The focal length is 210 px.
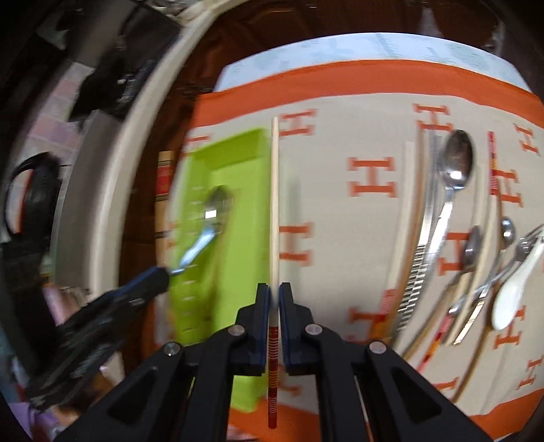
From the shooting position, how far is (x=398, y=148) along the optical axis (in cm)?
18.2

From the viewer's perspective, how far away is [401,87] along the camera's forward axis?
18.9 centimetres

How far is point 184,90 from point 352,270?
1.804ft

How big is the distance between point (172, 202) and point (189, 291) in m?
0.157

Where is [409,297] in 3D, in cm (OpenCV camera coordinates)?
(12.4, 6.7, 14.9)

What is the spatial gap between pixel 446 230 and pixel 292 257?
159 millimetres

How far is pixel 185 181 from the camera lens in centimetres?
24.9

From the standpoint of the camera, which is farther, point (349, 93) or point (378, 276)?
point (349, 93)

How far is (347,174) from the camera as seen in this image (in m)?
0.203

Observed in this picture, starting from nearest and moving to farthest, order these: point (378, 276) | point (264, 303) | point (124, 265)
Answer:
point (264, 303), point (378, 276), point (124, 265)

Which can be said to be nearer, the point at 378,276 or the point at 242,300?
the point at 378,276

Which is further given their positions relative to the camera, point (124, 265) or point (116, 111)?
point (116, 111)

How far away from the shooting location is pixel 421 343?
13.1 centimetres

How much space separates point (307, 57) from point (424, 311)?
40.1cm

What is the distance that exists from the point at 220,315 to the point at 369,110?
1.005 ft

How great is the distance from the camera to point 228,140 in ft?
0.765

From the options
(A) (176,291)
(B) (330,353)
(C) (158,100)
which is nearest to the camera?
(B) (330,353)

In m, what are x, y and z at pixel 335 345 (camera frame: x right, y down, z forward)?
(0.024, 0.047, 0.066)

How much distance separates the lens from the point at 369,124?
20.2cm

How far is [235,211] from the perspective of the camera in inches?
10.05

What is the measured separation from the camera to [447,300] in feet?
0.425

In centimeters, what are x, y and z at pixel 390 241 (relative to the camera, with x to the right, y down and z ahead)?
(11.0, 1.7, 17.0)

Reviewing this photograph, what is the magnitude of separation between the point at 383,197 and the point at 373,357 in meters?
0.161
